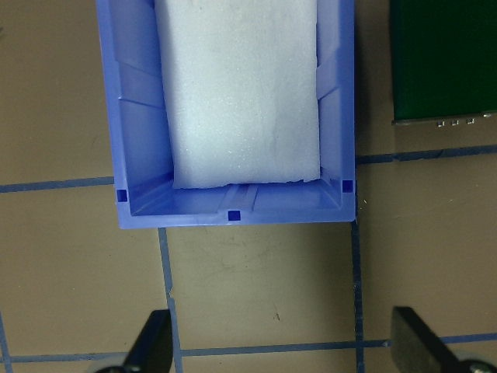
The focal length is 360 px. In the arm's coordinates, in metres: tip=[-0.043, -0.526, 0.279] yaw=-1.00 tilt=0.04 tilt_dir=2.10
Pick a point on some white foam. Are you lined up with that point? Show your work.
White foam: pixel (238, 57)
Where the gripper would land: (272, 208)
Gap right in the picture ≈ -0.033 m
Gap up in the picture ≈ 0.171 m
Picture right, in the arm's axes = (cos(yaw), sin(yaw)) = (cos(-1.00), sin(-1.00)) = (0.540, -0.841)
Picture up, in the arm's axes = (-sin(yaw), cos(yaw)) = (0.841, 0.540)
Move = gap right · picture right + gap up · picture up = -0.033 · (0.540, -0.841) + 0.171 · (0.841, 0.540) = (0.126, 0.120) m
Target = tip + move = (-0.043, -0.526) + (0.126, 0.120) = (0.083, -0.406) m
Distance to move = √(0.126² + 0.120²) = 0.174 m
Lined up (within 0.02 m)? 0.174 ≥ 0.02, so no
